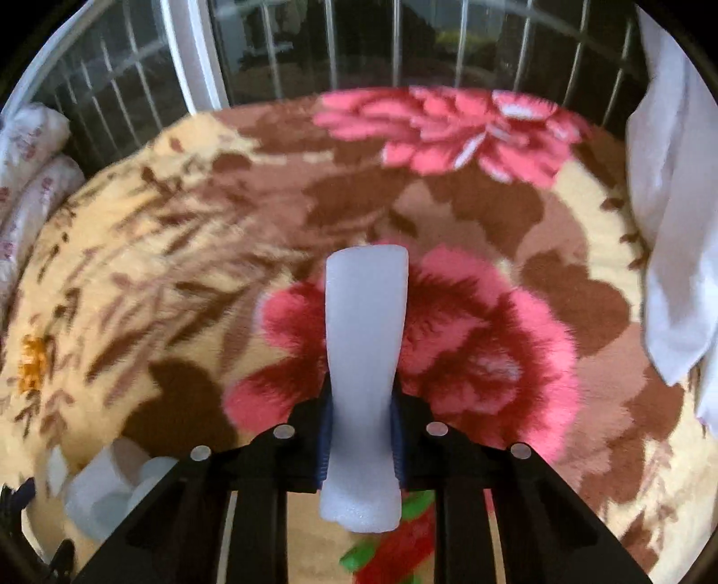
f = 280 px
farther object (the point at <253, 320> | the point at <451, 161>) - the point at <451, 161>
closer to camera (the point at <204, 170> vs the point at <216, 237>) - the point at <216, 237>
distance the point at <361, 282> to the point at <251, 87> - 540 mm
